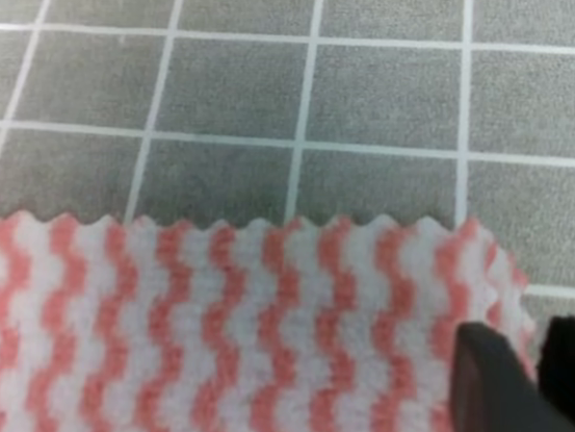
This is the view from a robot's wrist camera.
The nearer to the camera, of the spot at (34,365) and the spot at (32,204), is the spot at (34,365).
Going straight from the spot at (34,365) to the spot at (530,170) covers 15 centimeters.
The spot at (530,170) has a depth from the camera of 18 centimeters.
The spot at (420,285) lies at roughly 17 centimeters from the camera.
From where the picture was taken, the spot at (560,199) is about 18 centimeters away.
